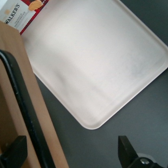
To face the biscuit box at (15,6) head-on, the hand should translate 131 millimeters to the left and 199 millimeters up.
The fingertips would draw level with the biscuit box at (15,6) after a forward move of 204 millimeters.
